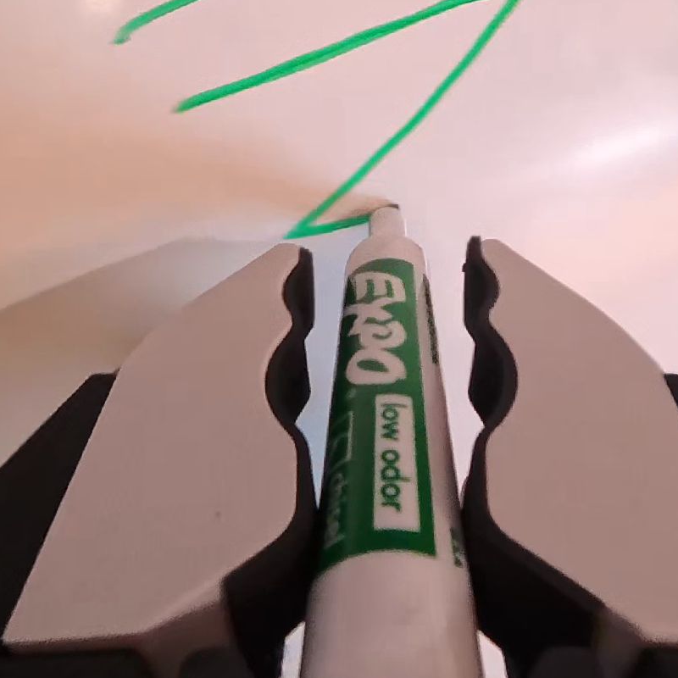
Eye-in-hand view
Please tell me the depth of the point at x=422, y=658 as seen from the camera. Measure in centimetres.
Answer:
6.3
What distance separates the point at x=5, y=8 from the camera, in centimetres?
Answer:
14.3
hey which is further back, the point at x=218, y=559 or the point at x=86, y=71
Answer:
point at x=86, y=71
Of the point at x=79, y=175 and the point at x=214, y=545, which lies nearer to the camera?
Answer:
point at x=214, y=545
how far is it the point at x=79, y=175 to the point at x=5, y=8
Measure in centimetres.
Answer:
3.6
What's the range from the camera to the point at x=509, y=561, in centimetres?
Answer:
7.0
